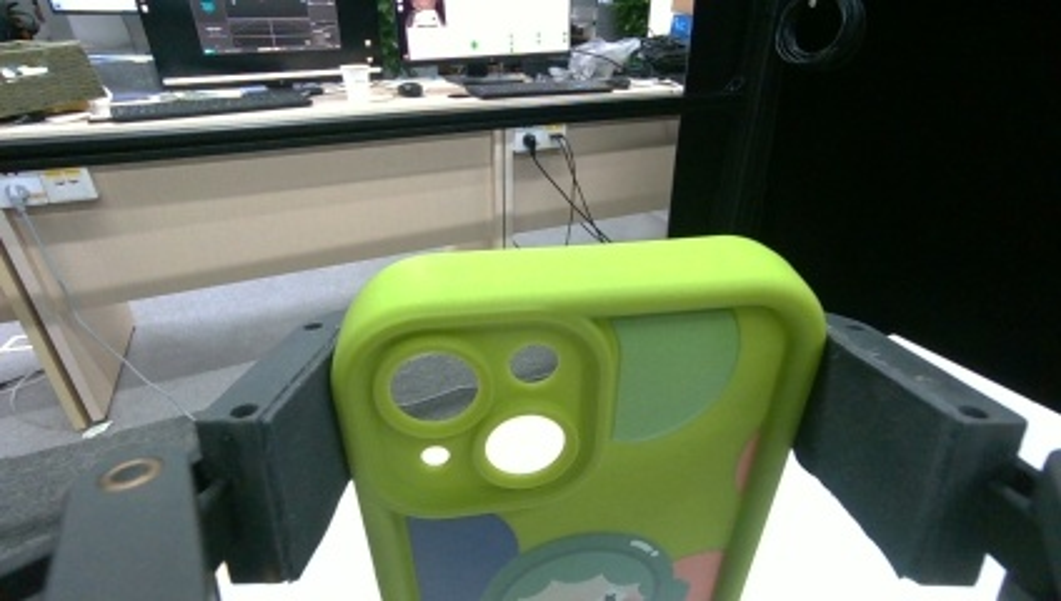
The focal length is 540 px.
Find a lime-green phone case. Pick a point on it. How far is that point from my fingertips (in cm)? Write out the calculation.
Where the fingertips would meet: pixel (574, 337), depth ≈ 11.4 cm
Lime-green phone case: pixel (571, 381), depth ≈ 8.4 cm
Ahead = object depth − fingertip depth = 8.4 − 11.4 = -3.0 cm
Right of the fingertips ≈ -0.3 cm
Down from the fingertips ≈ 0.5 cm
Straight-line distance = √(ahead² + right² + down²) = √((-3.0)² + (-0.3)² + 0.5²) = 3.1 cm
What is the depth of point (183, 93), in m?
1.504
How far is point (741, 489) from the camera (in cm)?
9.8
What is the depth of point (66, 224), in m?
1.243
